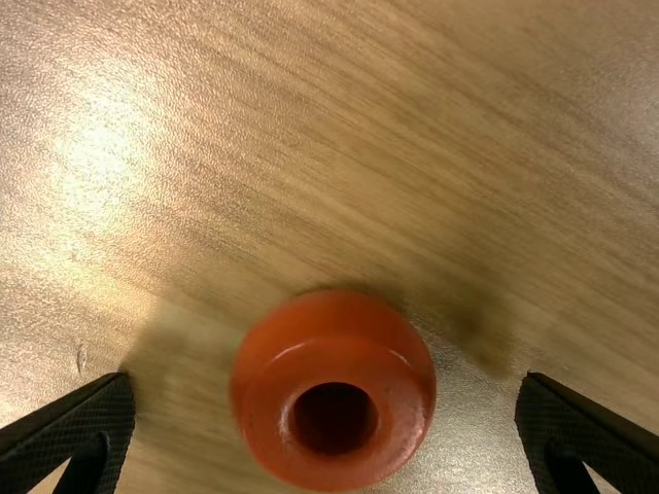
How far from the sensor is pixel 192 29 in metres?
0.075

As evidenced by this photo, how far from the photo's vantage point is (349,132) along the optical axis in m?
0.081

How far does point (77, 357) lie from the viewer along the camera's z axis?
0.093 metres

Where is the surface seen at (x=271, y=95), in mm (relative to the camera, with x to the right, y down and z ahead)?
(-10, -30, 79)

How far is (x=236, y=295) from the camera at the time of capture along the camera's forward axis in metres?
0.090

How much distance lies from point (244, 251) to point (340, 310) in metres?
0.025

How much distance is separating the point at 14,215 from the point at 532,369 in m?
0.124

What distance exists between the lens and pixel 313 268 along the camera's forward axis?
8.9 cm

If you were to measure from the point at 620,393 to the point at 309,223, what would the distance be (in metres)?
0.093

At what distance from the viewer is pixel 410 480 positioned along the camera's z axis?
10.8cm

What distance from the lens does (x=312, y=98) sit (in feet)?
0.260

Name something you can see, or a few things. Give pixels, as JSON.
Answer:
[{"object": "orange ring", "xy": [330, 360]}]

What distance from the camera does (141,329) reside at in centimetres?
9.2

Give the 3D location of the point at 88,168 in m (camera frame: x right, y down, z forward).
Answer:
(-0.048, -0.016, 0.081)

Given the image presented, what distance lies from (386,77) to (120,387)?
89 mm

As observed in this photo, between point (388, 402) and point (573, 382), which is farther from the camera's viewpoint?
point (573, 382)
